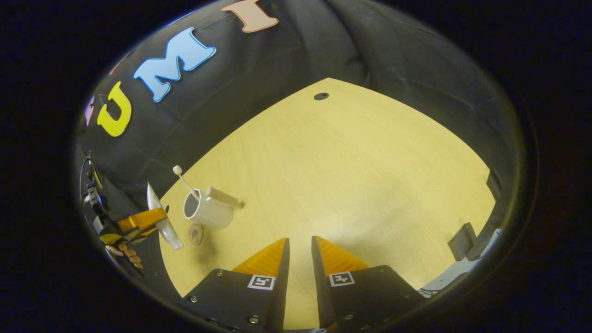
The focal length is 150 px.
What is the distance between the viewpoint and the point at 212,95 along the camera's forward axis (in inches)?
17.89

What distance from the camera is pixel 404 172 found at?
8.50 inches

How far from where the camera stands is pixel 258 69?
45.4 cm

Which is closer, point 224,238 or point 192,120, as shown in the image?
point 224,238

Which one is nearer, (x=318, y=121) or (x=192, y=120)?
(x=318, y=121)

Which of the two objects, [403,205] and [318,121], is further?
[318,121]

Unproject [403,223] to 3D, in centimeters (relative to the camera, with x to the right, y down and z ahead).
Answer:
(16.5, 9.4, 17.3)

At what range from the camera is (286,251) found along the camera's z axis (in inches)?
4.70

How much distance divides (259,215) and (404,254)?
0.285 meters

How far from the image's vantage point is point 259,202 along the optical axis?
30.7 cm

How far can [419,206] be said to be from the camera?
17.3cm

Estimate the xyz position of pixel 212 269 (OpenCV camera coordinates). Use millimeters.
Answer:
(-212, 281, 241)

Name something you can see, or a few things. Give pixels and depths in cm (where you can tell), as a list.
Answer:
- dark bracket [462,240]
- light wooden desk [370,162]: 25.7 cm
- toothpaste [162,222]
- cup [208,210]: 25.5 cm
- coaster [196,233]: 32.4 cm
- toothbrush [184,181]: 25.3 cm

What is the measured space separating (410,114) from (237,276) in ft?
1.498

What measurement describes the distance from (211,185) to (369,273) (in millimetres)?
487

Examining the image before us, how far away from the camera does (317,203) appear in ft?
0.834

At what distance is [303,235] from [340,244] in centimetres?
6.5

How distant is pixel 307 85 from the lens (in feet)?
1.965
